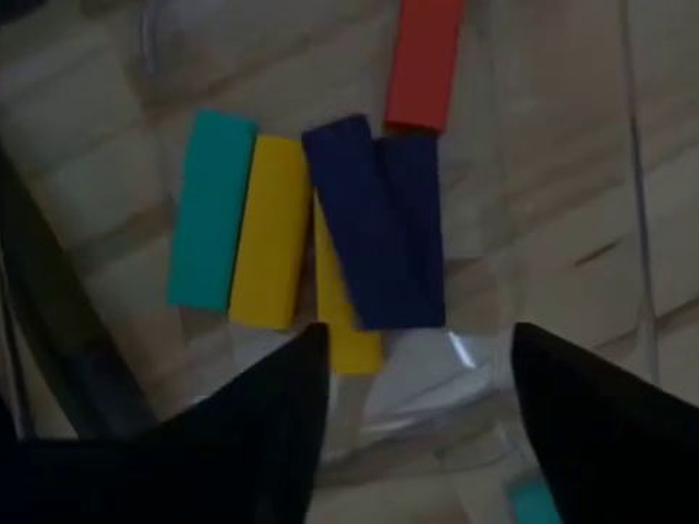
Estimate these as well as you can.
### A tight bounding box around the red block at x=430, y=22 must grow to also include the blue block at x=219, y=150. Which side edge has to be pushed outward, the right or left one?
left

### Which side of the blue block at x=219, y=150, right or left from the camera's view, is nearer to the red block at x=430, y=22 for a hand to reach in?
right

